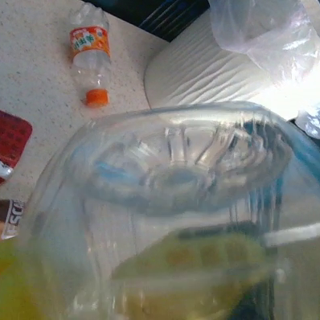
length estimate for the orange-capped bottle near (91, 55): 15.7 cm.
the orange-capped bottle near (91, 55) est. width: 5.3 cm.
